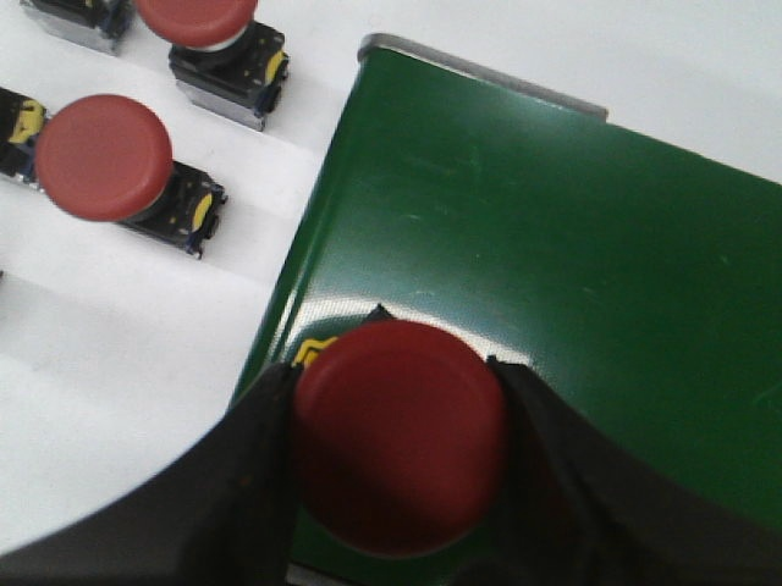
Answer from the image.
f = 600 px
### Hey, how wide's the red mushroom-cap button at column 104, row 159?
Just about 0.037 m.

